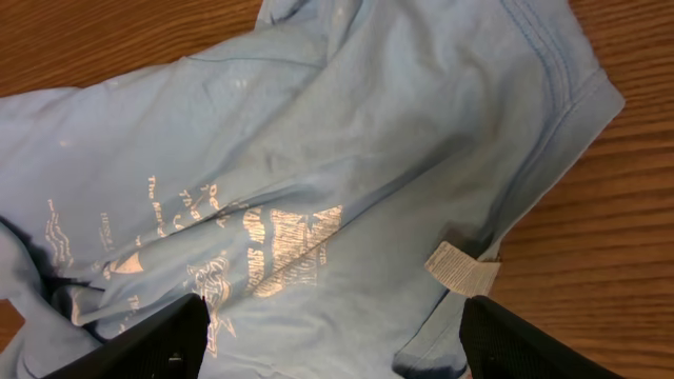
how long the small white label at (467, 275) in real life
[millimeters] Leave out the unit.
41
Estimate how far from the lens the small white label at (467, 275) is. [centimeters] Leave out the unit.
21.1
